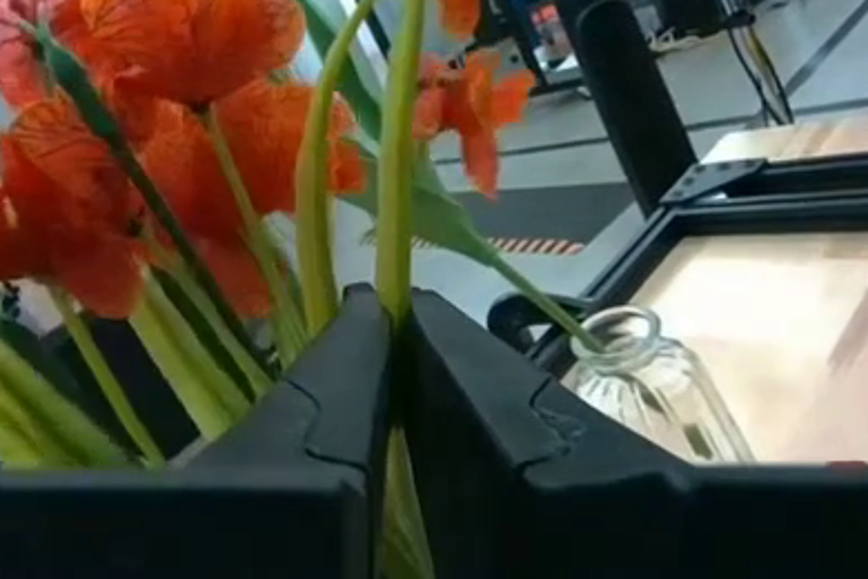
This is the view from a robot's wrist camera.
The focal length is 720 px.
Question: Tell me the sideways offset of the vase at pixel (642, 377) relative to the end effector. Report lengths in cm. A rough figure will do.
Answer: Something like 11 cm right.

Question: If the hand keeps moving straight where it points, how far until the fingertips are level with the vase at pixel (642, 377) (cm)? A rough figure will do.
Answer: About 15 cm.

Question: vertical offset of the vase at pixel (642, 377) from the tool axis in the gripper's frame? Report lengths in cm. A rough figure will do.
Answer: It's 11 cm down in the gripper's frame.

